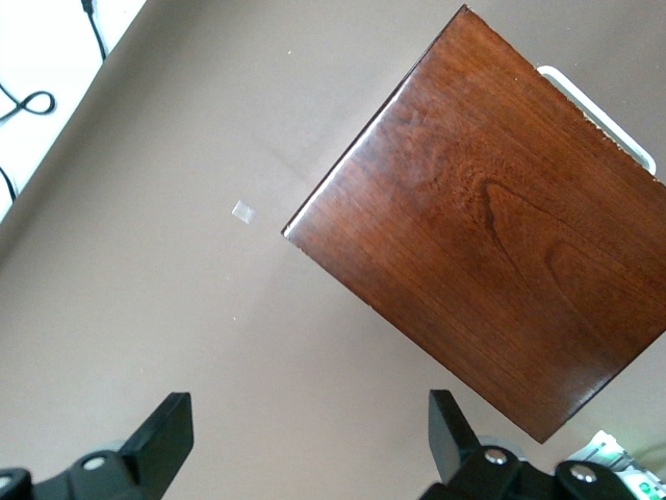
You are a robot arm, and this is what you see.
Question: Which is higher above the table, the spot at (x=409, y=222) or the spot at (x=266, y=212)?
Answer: The spot at (x=409, y=222)

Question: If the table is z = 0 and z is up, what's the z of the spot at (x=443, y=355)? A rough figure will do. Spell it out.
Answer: Twenty-one centimetres

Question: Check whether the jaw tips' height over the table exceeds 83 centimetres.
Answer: No

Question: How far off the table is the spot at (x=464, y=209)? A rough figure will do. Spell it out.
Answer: Twenty-one centimetres

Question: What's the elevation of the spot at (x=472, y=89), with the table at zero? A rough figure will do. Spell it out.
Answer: Twenty-one centimetres

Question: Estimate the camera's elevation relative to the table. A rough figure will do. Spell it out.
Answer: Fifty-nine centimetres

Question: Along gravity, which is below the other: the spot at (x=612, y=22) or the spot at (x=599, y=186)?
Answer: The spot at (x=612, y=22)

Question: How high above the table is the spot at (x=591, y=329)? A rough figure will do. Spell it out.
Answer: Twenty-one centimetres

